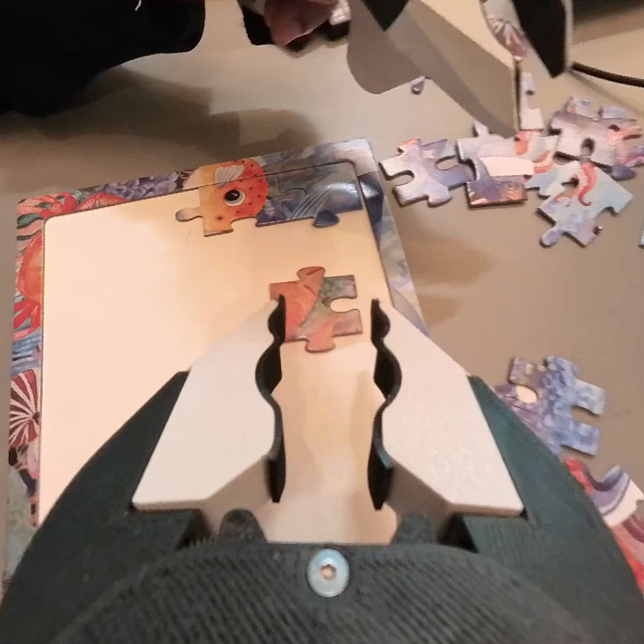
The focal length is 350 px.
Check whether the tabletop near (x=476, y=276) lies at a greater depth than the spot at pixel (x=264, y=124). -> nope
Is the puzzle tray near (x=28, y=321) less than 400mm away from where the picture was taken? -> yep
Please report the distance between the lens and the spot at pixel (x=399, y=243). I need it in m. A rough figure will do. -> 0.20m
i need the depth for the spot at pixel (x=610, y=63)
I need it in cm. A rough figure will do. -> 23cm
